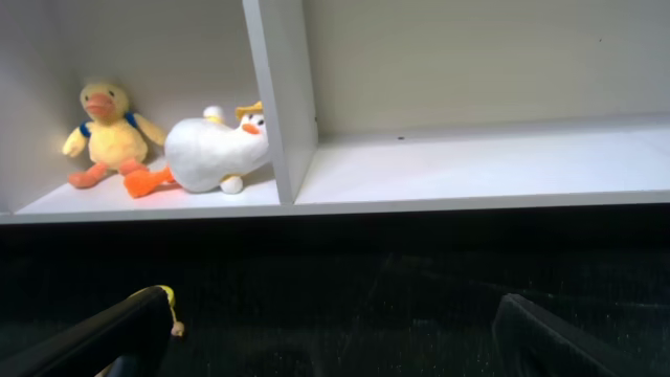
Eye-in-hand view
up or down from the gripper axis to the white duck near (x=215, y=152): down
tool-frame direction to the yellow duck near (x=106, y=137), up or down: down
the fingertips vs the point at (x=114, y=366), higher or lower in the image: higher
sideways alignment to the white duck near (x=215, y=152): left: 0.122 m
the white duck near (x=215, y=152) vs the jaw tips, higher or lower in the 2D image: higher
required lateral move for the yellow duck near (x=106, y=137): left
